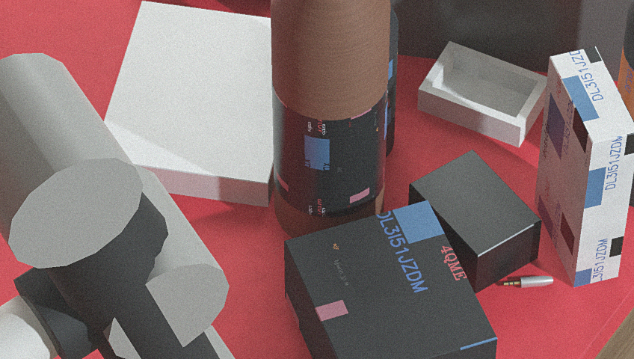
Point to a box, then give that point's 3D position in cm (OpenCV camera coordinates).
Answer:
[585, 166], at (19.8, -1.0, 184.9)

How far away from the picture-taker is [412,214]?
190.7 centimetres

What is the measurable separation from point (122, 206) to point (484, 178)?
1.936 ft

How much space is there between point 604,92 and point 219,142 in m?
0.33

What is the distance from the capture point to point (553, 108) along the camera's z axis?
6.212 ft

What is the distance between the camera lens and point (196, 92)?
2.04 m

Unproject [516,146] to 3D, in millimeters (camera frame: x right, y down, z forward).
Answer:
(164, -27, 2043)

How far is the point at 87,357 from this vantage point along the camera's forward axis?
1.91m

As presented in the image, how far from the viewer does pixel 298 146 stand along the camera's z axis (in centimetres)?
189.1

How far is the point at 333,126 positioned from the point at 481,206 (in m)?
0.15

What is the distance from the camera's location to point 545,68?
2.09 m

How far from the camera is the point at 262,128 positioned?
2017 millimetres

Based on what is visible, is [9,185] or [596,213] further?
[596,213]

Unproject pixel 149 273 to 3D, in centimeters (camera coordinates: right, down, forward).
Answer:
(-10.1, 5.7, 151.7)

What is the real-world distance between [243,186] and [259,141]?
1.69 inches

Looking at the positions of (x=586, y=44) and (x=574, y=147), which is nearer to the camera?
(x=574, y=147)

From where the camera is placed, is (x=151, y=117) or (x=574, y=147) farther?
(x=151, y=117)

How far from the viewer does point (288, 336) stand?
192.1 centimetres
